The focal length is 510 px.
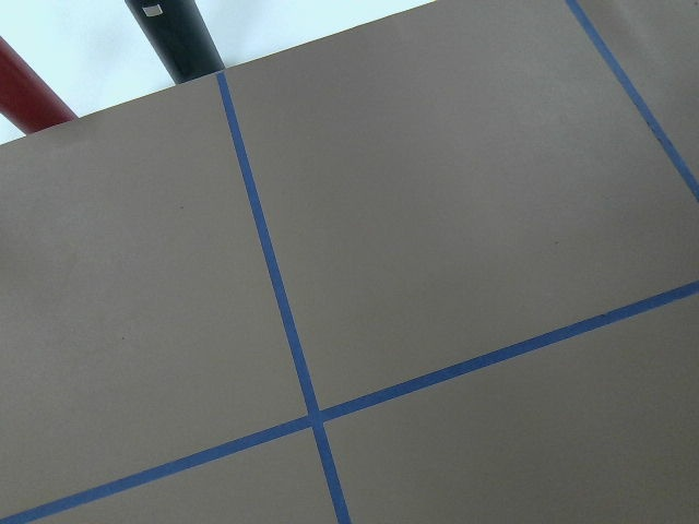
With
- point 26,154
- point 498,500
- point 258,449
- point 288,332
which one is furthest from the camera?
point 26,154

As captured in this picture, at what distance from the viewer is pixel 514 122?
1.713ft

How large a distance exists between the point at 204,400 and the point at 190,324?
0.07 metres

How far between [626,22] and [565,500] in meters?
0.49

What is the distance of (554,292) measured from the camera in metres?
0.46

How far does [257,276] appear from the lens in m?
0.49

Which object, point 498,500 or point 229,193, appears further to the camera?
point 229,193

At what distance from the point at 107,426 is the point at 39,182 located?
0.926ft

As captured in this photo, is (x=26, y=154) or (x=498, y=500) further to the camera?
(x=26, y=154)

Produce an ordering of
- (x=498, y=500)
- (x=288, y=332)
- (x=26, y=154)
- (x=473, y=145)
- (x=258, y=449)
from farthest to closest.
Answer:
(x=26, y=154) > (x=473, y=145) > (x=288, y=332) > (x=258, y=449) > (x=498, y=500)

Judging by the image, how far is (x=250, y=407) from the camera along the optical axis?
449 millimetres

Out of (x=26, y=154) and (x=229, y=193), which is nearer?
(x=229, y=193)

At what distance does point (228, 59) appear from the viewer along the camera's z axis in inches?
28.57

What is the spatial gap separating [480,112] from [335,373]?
306 millimetres

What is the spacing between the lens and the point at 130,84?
2.135 ft

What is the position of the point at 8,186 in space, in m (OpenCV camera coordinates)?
(-0.376, -0.087, 0.557)

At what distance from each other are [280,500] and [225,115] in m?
0.40

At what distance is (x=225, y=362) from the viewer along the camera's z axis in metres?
0.47

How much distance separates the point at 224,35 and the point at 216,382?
1.732 ft

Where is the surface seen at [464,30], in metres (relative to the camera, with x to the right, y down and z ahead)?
(0.129, -0.264, 0.569)

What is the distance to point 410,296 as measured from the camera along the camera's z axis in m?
0.47

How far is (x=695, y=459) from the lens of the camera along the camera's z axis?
1.316 ft

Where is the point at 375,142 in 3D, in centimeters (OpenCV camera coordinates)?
(2.6, -12.8, 53.0)
